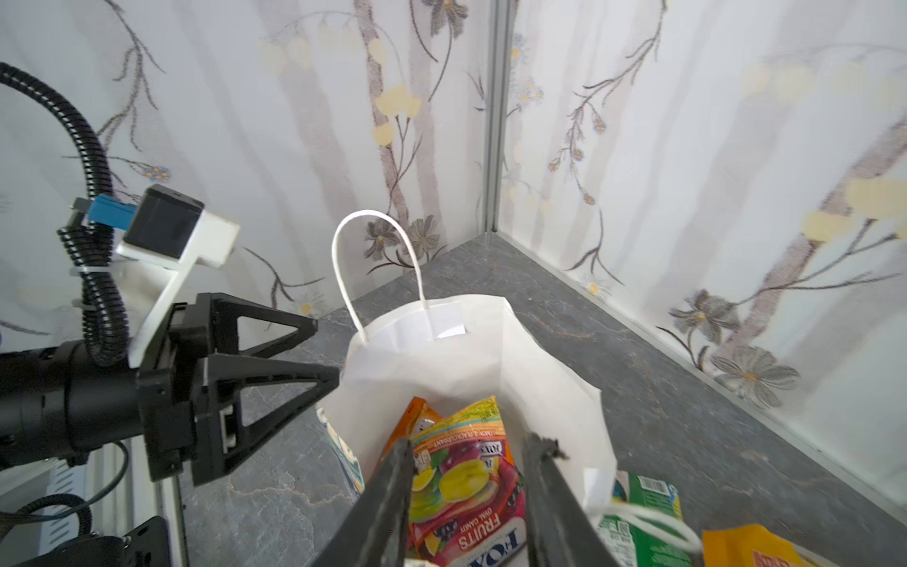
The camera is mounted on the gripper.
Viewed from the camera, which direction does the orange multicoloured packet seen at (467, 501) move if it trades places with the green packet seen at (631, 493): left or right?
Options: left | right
right
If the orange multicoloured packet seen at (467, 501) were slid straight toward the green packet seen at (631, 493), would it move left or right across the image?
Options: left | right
right
